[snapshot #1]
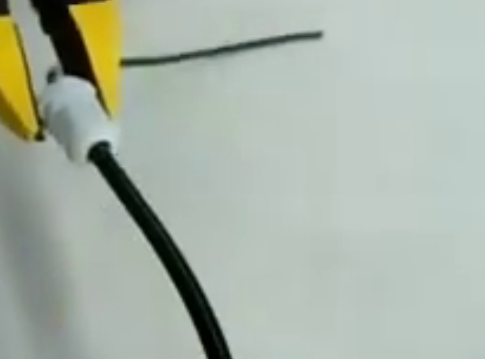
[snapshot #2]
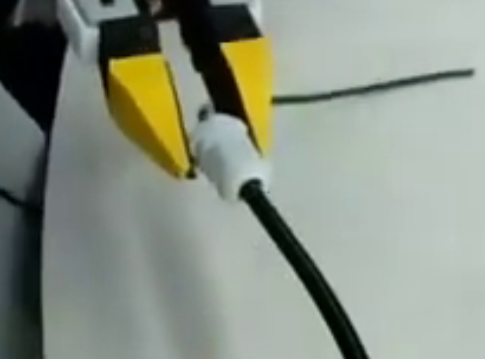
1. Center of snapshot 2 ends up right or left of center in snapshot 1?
left
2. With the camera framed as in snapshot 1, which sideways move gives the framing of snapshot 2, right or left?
left
